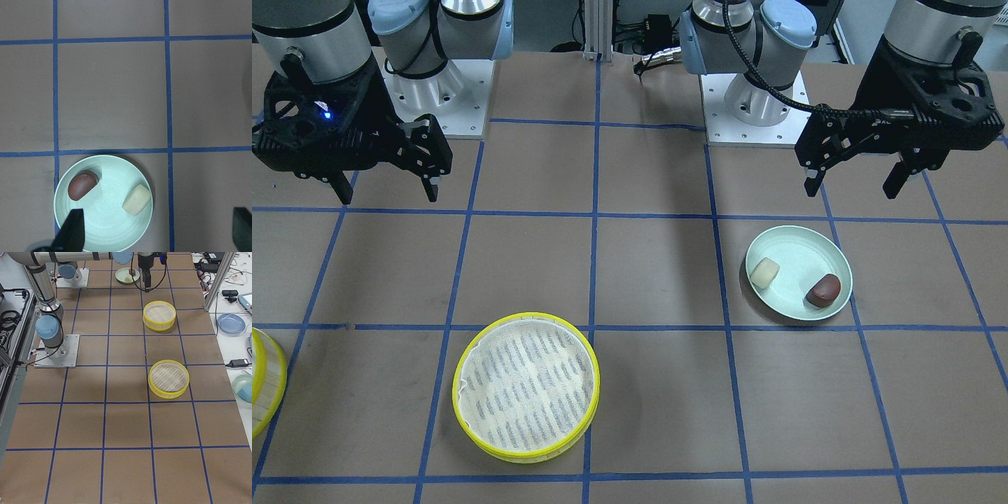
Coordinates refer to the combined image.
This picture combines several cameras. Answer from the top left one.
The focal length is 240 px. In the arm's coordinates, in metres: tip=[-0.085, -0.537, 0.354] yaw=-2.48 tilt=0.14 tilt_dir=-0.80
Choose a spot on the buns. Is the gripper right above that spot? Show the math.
Buns: pixel (82, 185)
Going straight down, the gripper lands at: (146, 159)
Gap right in the picture ≈ -0.126 m
Gap up in the picture ≈ -0.044 m
Picture right, in the arm's axes = (cos(yaw), sin(yaw)) = (cos(-2.48), sin(-2.48)) = (-0.789, -0.614)
Picture up, in the arm's axes = (-sin(yaw), cos(yaw)) = (0.614, -0.789)
Move = gap right · picture right + gap up · picture up = -0.126 · (-0.789, -0.614) + (-0.044) · (0.614, -0.789) = (0.072, 0.112) m
New position = tip + move = (-0.085, -0.537) + (0.072, 0.112) = (-0.013, -0.425) m
Distance to move = √(0.072² + 0.112²) = 0.133 m
Lined up (within 0.02 m)? 0.133 ≥ 0.02, so no
